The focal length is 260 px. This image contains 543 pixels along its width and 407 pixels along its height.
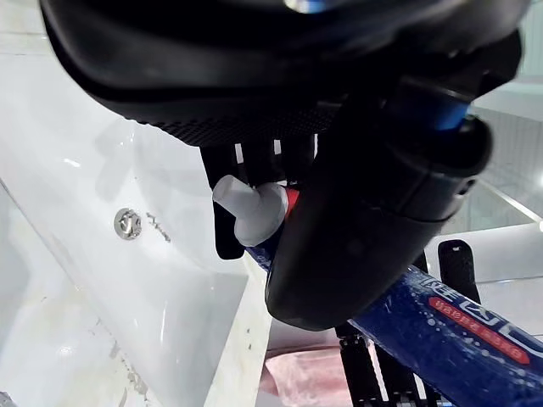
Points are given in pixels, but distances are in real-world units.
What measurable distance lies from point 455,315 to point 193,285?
0.553m

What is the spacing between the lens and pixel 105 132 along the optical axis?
411mm

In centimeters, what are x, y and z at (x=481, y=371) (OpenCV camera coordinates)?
(5.4, 4.4, 7.0)

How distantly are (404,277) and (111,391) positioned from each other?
315 mm

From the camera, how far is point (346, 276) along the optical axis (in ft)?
0.211

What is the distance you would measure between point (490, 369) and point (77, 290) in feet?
1.019

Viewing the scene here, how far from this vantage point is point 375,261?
0.060 meters

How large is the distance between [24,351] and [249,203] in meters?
0.233

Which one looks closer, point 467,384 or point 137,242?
point 467,384

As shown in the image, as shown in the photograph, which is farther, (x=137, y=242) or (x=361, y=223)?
(x=137, y=242)

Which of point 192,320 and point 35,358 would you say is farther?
point 192,320

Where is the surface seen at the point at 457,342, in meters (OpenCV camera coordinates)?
(0.051, 0.038, 0.075)

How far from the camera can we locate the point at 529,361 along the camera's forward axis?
0.227 ft

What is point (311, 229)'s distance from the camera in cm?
6.1

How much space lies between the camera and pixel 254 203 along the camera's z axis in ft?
0.341

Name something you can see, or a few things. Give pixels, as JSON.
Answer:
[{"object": "cap", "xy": [247, 210]}]

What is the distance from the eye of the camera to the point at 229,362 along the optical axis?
19.14 inches

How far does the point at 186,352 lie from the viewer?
0.434 metres
